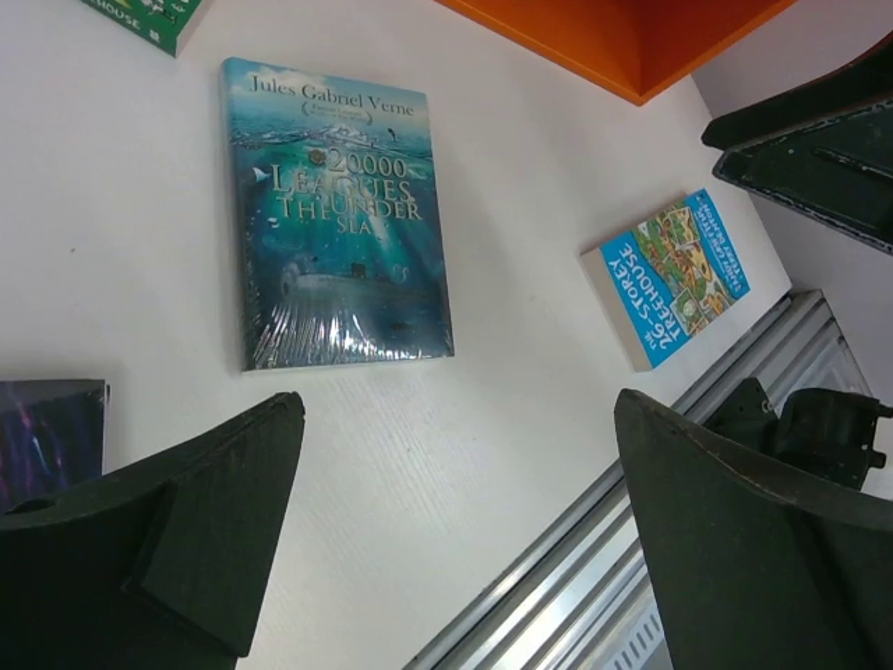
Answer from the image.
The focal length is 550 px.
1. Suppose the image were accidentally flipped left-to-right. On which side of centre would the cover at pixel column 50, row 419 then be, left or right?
right
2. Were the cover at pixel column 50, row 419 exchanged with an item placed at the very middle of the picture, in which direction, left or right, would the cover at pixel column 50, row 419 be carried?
right
